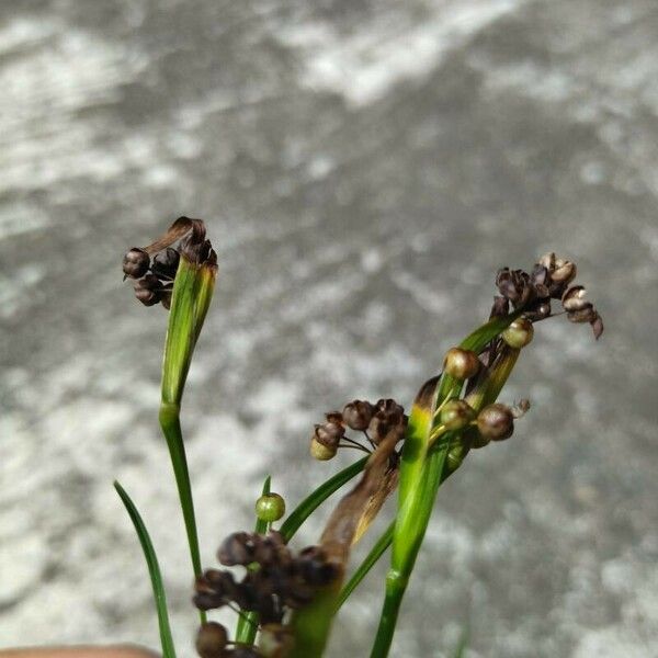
Q: Range to the surface at (324, 449) in centimetres? Return JSON.
A: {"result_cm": 20.7}
Q: distance from the narrow green blade at (251, 617) to the dried brown seed capsule at (214, 589) in centimetres? Return JSON.
A: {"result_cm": 4.6}
Q: What's the depth to the green stem at (423, 485) in centimetres? Return JSON.
A: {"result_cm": 19.6}
Q: please estimate depth for the seed head cluster at (264, 576)
Give it in centimetres. Return JSON.
A: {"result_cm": 16.9}
Q: Farther one, the narrow green blade at (251, 617) or the dried brown seed capsule at (214, 589)? Return JSON.
A: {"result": "narrow green blade"}
